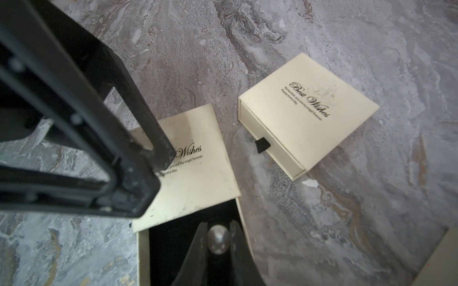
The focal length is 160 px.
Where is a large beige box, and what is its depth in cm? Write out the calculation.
Position in the image: (303, 109)
Opposite edges: (273, 72), (337, 145)
Apparent span = √((337 − 273)² + (145 − 72)²) = 97 px
True span ≈ 7.8 cm
Depth = focal length × true span ÷ apparent span = 160 × 7.8 ÷ 97 = 12.9 cm
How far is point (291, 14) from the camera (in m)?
0.232
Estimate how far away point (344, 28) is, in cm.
21.0
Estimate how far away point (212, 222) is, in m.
0.120
